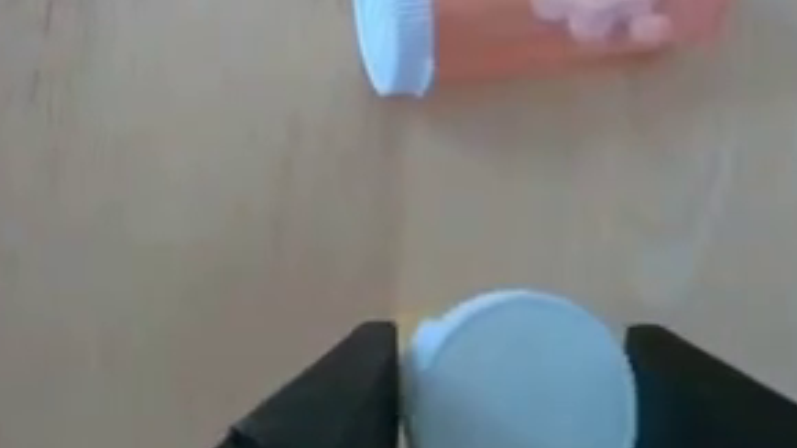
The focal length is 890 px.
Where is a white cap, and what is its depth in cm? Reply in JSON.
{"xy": [515, 366], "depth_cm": 9.3}
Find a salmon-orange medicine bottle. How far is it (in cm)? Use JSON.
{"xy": [529, 1], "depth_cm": 16.3}
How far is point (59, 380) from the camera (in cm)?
14.7
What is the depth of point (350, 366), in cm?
9.1
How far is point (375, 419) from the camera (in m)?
0.084
